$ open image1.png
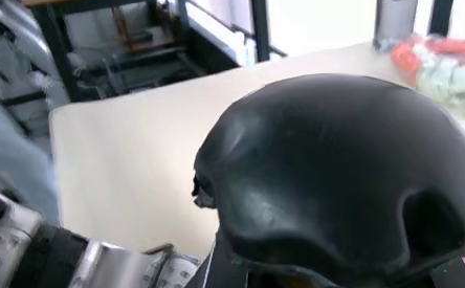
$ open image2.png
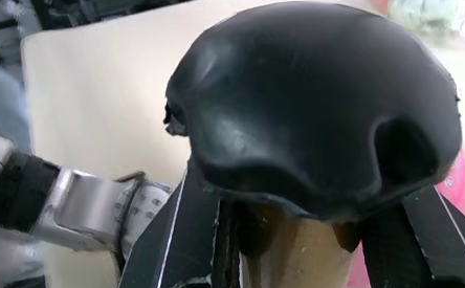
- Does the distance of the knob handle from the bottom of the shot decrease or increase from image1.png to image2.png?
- Increase
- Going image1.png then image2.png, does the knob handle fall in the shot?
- No
